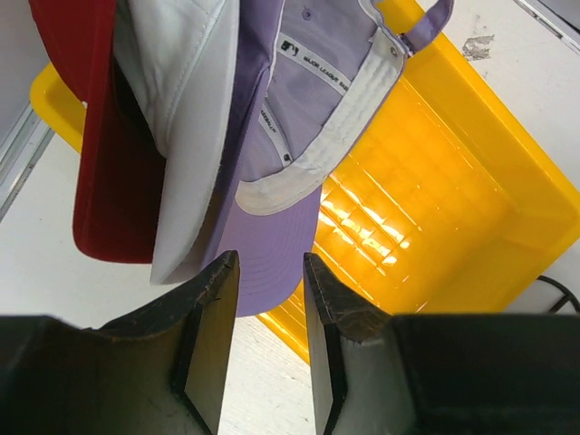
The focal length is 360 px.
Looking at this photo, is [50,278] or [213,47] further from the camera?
[50,278]

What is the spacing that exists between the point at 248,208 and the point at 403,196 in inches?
6.08

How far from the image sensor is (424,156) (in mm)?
325

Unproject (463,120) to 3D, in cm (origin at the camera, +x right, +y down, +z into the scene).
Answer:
(15.2, -8.5, 29.8)

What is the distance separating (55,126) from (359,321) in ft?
0.868

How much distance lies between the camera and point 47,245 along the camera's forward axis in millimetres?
321

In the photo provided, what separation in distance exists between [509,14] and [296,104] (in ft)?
0.707

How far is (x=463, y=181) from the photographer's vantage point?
13.01 inches

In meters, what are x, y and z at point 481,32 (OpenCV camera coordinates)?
(0.180, -0.171, 0.318)

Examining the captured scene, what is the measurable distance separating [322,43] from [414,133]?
0.114 metres

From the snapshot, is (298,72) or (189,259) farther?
(298,72)

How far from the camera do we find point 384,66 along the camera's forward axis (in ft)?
0.969

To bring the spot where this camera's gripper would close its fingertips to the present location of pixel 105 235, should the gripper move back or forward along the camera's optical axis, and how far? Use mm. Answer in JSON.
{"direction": "forward", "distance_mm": 27}

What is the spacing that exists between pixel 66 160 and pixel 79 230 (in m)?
0.199

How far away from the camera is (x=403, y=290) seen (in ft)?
1.115

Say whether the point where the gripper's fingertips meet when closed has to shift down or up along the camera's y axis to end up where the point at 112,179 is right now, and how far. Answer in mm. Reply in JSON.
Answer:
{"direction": "up", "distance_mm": 37}

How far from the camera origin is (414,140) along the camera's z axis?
12.70 inches

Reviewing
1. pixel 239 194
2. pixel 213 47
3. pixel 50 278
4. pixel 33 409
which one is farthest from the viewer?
pixel 50 278

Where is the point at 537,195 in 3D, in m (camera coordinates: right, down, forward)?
(0.216, -0.022, 0.298)

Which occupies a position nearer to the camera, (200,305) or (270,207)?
(200,305)

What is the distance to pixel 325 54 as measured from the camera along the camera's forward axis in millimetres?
295

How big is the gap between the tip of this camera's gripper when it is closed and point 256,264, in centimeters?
10.9

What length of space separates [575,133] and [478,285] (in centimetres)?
17.7

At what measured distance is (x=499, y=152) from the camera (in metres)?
0.294

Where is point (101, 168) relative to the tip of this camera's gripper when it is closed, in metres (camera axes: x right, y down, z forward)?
(-0.074, -0.040, 0.005)

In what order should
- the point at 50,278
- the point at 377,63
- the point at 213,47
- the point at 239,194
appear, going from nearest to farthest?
1. the point at 213,47
2. the point at 239,194
3. the point at 377,63
4. the point at 50,278

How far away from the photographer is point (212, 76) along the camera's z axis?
14.6cm
